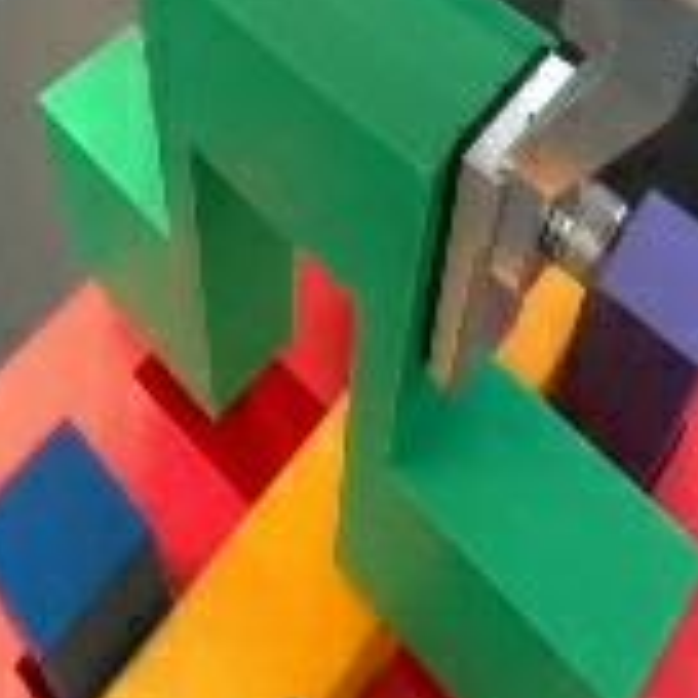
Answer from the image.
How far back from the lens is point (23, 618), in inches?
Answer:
around 6.0 inches
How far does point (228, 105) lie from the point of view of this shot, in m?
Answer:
around 0.132 metres
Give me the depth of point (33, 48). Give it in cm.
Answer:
around 39.3 centimetres
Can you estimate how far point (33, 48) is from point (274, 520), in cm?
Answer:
around 28.5 centimetres
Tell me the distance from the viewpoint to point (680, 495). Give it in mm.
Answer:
around 234 millimetres
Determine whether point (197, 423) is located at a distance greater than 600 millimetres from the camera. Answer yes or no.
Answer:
no
